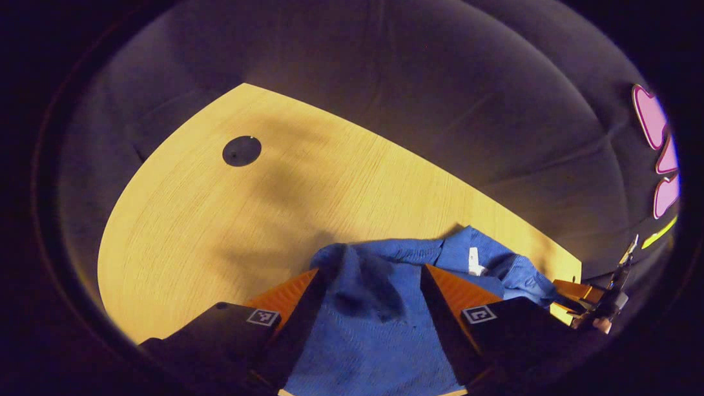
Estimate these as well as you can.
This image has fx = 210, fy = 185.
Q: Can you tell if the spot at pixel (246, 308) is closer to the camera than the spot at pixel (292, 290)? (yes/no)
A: yes
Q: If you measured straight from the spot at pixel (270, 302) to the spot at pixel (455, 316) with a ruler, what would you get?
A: 9.8 centimetres
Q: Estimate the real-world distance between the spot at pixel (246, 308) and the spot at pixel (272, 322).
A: 2.0 centimetres
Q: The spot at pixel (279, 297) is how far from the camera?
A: 10.4 centimetres
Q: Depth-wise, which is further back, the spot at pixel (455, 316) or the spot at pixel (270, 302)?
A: the spot at pixel (270, 302)
